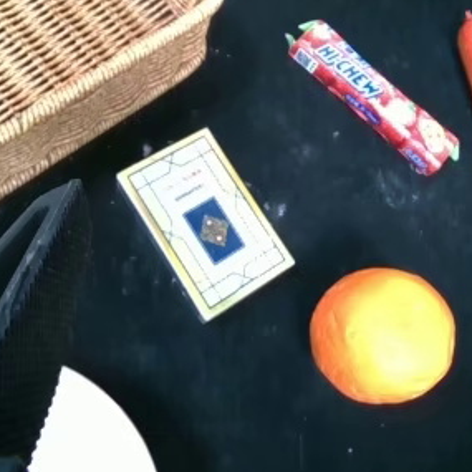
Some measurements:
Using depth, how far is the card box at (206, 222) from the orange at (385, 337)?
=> Roughly 11.2 cm.
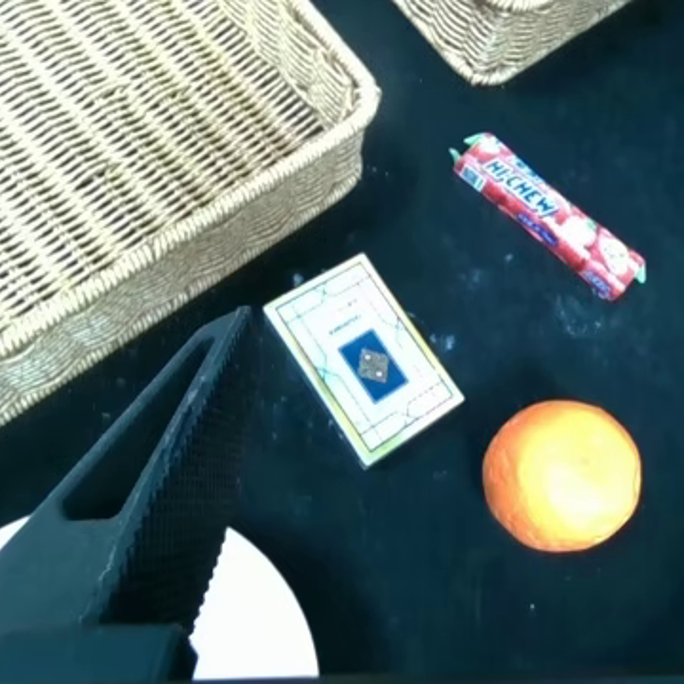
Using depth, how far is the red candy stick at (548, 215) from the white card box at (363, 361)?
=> Roughly 13.8 cm.
